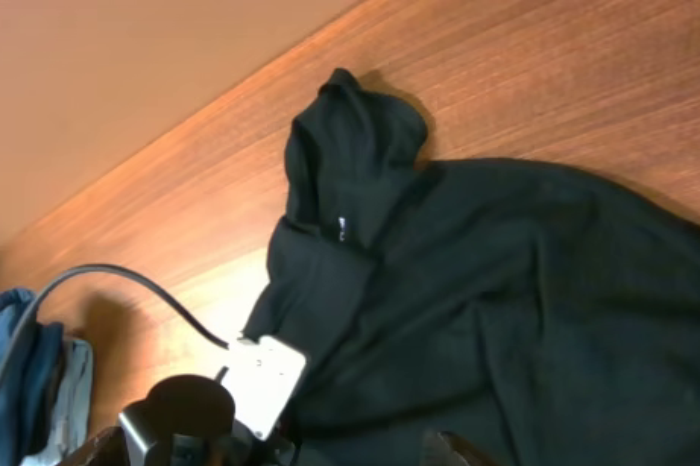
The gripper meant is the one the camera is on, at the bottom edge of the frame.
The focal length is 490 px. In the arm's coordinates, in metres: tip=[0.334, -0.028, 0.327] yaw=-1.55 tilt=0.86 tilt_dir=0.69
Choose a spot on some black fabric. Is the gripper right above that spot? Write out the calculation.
Black fabric: pixel (515, 311)
Going straight down, the gripper lands at: (554, 396)
Gap right in the picture ≈ -0.022 m
Gap up in the picture ≈ 0.064 m
Picture right, in the arm's axes = (cos(yaw), sin(yaw)) = (cos(-1.55), sin(-1.55)) = (0.021, -1.000)
Picture up, in the arm's axes = (-sin(yaw), cos(yaw)) = (1.000, 0.021)
Move = gap right * picture right + gap up * picture up = -0.022 * (0.021, -1.000) + 0.064 * (1.000, 0.021) = (0.064, 0.023) m
Goal = tip + move = (0.334, -0.028) + (0.064, 0.023) = (0.398, -0.005) m
Length of the move = sqrt(0.064^2 + 0.023^2) = 0.068 m
Lined up (within 0.02 m)? 0.068 >= 0.02, so no
